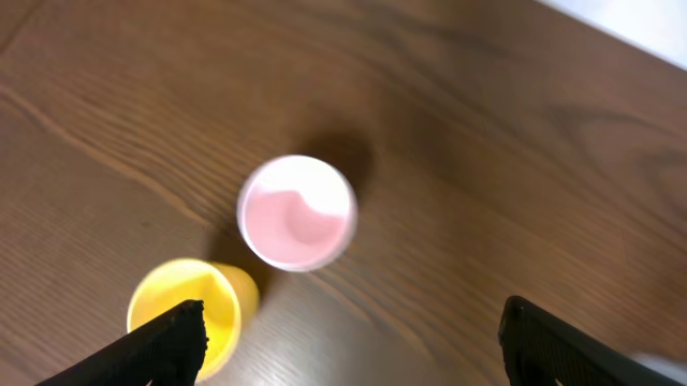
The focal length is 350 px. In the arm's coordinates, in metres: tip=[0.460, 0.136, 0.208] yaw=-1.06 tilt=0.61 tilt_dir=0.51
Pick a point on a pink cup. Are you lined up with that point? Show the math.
Pink cup: pixel (296, 213)
Spot straight below the gripper: (344, 268)
Gap right in the image ≈ -0.038 m
Gap up in the image ≈ 0.045 m
Image right, in the arm's axes = (cos(yaw), sin(yaw)) = (cos(-1.06), sin(-1.06)) = (0.489, -0.872)
Image up, in the arm's axes = (-sin(yaw), cos(yaw)) = (0.872, 0.489)
Move = gap right × image right + gap up × image up = -0.038 × (0.489, -0.872) + 0.045 × (0.872, 0.489) = (0.021, 0.055) m
Goal = tip + move = (0.460, 0.136) + (0.021, 0.055) = (0.481, 0.191) m
Distance to move = √(0.021² + 0.055²) = 0.059 m
Lined up (within 0.02 m)? 0.059 ≥ 0.02, so no
